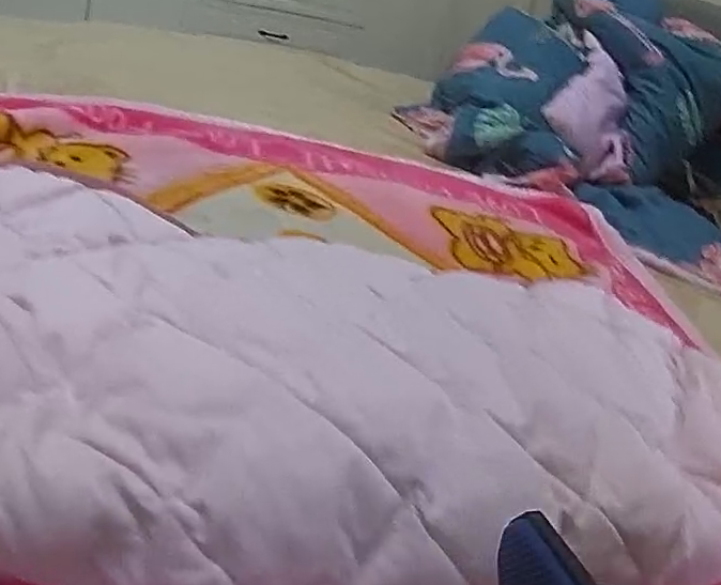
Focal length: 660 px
the spot at pixel (x=258, y=485) camera depth - 24cm
the spot at pixel (x=665, y=493) z-depth - 32cm
the spot at pixel (x=675, y=40) distance from viewpoint - 122cm
the spot at pixel (x=379, y=136)–the spot at pixel (x=112, y=206) distance - 88cm
the spot at pixel (x=112, y=206) depth from viewpoint - 39cm
the spot at pixel (x=379, y=136) depth - 122cm
lens-to-spot at pixel (x=316, y=95) distance - 138cm
the spot at pixel (x=459, y=75) distance to camera - 131cm
